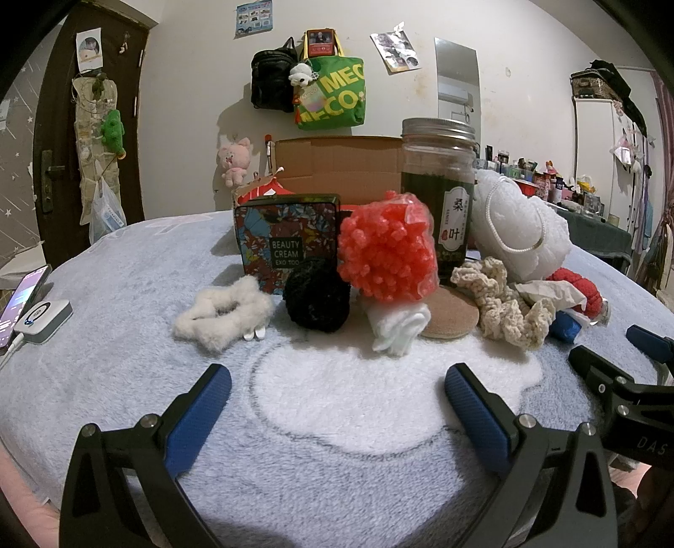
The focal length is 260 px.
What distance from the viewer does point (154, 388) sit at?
9.7 centimetres

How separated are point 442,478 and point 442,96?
161.1 centimetres

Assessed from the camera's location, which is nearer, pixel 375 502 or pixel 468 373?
pixel 375 502

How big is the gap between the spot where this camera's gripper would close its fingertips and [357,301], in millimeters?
49

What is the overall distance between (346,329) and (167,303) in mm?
137

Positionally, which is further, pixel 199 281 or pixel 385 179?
pixel 385 179

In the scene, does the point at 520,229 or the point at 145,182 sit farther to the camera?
the point at 145,182

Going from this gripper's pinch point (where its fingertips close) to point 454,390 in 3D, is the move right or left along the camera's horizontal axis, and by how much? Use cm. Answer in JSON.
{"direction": "right", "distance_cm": 4.8}

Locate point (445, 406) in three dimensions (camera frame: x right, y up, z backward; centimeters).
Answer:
(4.5, -4.8, -9.5)

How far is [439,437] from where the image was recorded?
8.2 centimetres

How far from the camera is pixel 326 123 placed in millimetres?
998

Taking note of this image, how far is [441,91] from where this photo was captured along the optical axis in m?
1.029

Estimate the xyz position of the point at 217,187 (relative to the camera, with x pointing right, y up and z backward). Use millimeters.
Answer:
(-656, 575, -1221)

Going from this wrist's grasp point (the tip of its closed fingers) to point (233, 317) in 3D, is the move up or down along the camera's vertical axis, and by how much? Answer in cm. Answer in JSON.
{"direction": "up", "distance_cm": 2.1}

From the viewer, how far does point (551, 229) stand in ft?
0.407

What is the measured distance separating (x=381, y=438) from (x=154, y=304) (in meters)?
0.184

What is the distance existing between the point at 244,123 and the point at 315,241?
132.3cm

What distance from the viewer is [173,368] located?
11.1 cm

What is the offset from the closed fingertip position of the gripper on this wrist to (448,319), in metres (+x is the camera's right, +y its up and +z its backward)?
(0.063, 0.019, -0.006)

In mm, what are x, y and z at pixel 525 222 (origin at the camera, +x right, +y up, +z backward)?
(119, 45, -128)

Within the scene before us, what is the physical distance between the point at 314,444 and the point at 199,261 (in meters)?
0.223

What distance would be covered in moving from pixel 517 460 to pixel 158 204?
171.8 cm

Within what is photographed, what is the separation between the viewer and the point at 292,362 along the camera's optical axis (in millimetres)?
121

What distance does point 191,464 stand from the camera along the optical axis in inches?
2.51

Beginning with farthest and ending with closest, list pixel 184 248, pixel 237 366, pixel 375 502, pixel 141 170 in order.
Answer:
pixel 141 170, pixel 184 248, pixel 237 366, pixel 375 502

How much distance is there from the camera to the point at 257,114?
3.457 feet

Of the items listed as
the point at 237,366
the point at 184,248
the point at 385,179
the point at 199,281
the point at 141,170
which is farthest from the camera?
the point at 141,170
